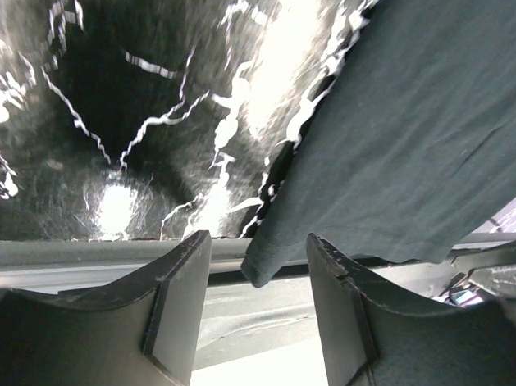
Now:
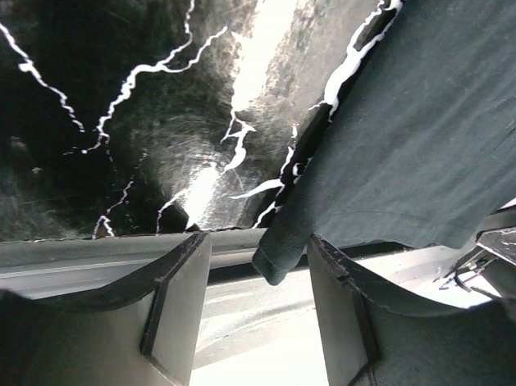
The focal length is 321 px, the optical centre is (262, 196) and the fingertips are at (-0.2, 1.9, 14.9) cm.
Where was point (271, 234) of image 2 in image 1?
[254, 243]
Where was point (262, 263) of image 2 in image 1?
[248, 269]
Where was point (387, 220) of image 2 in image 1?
[361, 235]
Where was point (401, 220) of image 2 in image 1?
[375, 235]
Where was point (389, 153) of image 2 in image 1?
[349, 177]
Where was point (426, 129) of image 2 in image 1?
[381, 158]
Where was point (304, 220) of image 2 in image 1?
[279, 231]
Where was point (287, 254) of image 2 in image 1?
[267, 260]
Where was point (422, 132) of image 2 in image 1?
[377, 160]
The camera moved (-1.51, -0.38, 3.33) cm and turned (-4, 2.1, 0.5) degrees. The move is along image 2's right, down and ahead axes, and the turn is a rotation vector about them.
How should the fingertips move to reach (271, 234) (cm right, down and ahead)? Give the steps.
In image 1: (254, 243)
Lens distortion: small
With the camera's turn undone = (254, 243) rotated by (4, -2.1, -0.5) degrees = (243, 220)
Parallax in x = 243 - 271 = -28 px
Pixels from centre = 243 - 262 = -19 px
Depth = (focal length · move right - pixels from centre · move ahead) / parallax = (321 · (-1.51) - (-19) · 3.33) / (-28) = (-484.71 - (-63.27)) / (-28) = -421.44 / (-28) = 15.1 cm
Right of the camera = (x - centre x) · depth / focal length = (271 - 262) · 15.1 / 321 = 0.4 cm
Down from the camera = (y - centre y) · depth / focal length = (234 - 196) · 15.1 / 321 = 1.8 cm
Offset = (right, down, depth) - fingertips = (0.4, 1.8, 15.1) - (-0.2, 1.9, 14.9) = (0.6, -0.1, 0.2) cm
Between the fingers? yes
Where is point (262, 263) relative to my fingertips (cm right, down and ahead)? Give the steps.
In image 1: (248, 269)
Lens distortion: small
With the camera's turn undone = (248, 269) rotated by (4, -2.1, -0.5) degrees = (237, 246)
Parallax in x = 237 - 262 = -25 px
Pixels from centre = 237 - 262 = -25 px
Depth = (focal length · move right - pixels from centre · move ahead) / parallax = (321 · (-1.51) - (-25) · 3.33) / (-25) = (-484.71 - (-83.25)) / (-25) = -401.46 / (-25) = 16.1 cm
Right of the camera = (x - centre x) · depth / focal length = (262 - 262) · 16.1 / 321 = 0.0 cm
Down from the camera = (y - centre y) · depth / focal length = (263 - 196) · 16.1 / 321 = 3.4 cm
Offset = (right, down, depth) - fingertips = (0.0, 3.4, 16.1) - (-0.2, 1.9, 14.9) = (0.2, 1.5, 1.2) cm
Between the fingers? no
